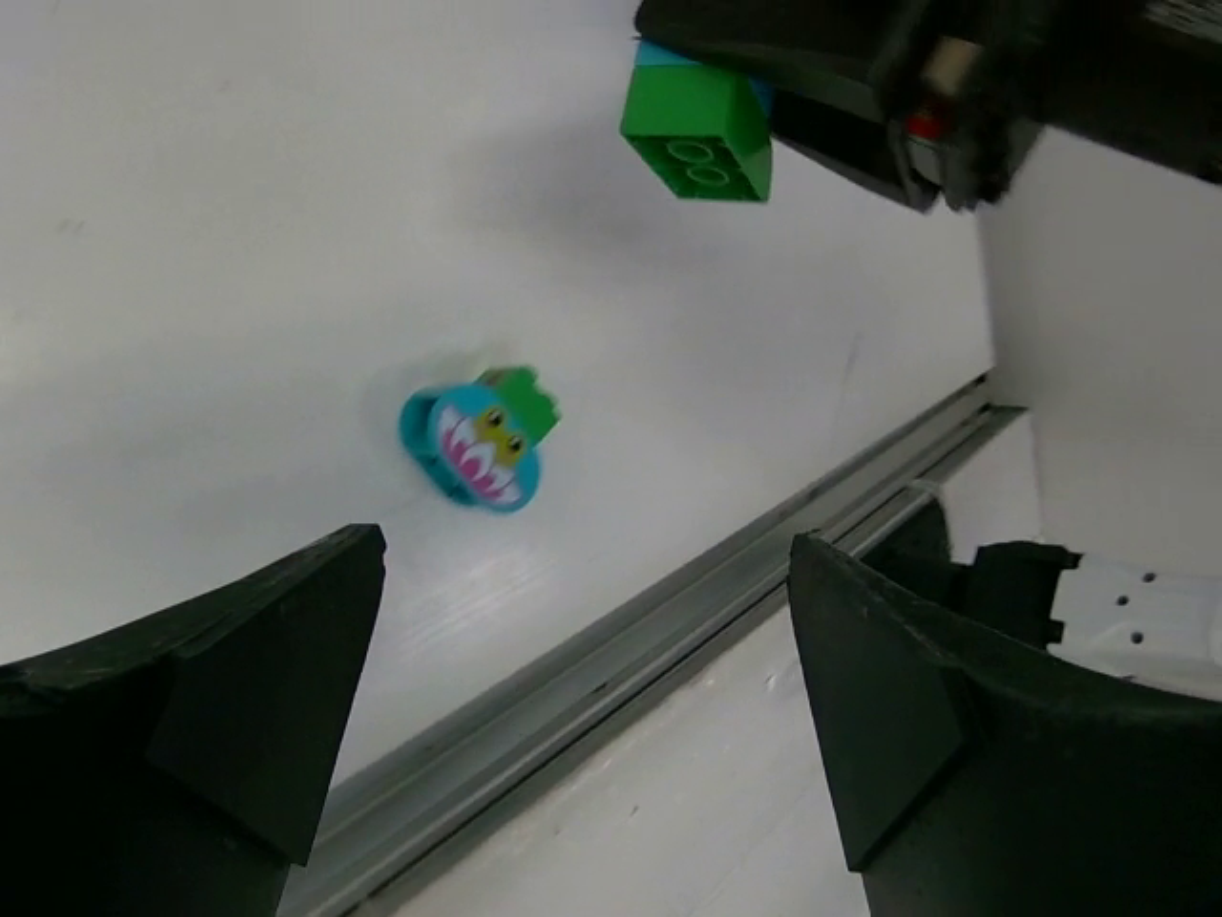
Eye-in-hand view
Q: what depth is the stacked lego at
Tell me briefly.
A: 0.197m from the camera.
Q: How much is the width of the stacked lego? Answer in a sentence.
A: I'd say 0.044m.
